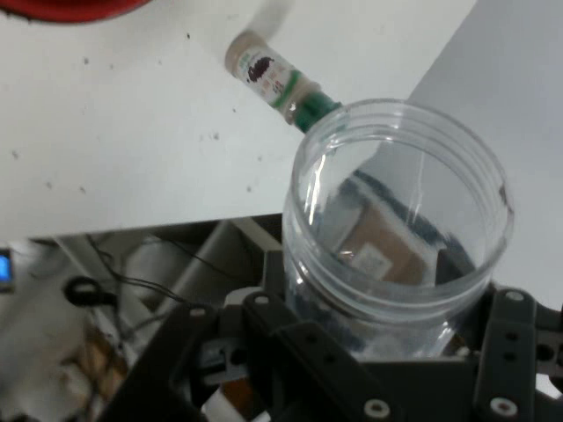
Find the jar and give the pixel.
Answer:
(395, 212)

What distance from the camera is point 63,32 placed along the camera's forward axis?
12.04 inches

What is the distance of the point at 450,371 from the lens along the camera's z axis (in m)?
0.114

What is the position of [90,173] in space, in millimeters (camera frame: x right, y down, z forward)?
(-144, -28, 401)

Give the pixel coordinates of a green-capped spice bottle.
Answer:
(273, 75)

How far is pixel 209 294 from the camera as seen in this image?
4.766 feet

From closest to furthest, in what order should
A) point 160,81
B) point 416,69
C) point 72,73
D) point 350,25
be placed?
point 72,73 → point 160,81 → point 350,25 → point 416,69

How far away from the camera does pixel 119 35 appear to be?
0.336 meters

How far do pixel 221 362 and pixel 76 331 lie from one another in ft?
5.291

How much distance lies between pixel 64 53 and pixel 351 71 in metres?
0.362

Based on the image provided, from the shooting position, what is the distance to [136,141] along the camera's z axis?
1.359 feet

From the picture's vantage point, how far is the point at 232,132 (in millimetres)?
508

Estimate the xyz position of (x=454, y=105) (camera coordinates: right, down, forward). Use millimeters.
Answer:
(332, -202, 1032)

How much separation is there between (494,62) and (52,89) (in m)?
0.861

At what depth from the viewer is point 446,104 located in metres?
1.038

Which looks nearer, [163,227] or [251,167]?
[251,167]

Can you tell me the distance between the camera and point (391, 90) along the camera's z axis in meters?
0.730

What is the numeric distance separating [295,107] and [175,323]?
28.7 cm

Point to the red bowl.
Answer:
(71, 8)

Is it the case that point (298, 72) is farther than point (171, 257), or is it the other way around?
point (171, 257)
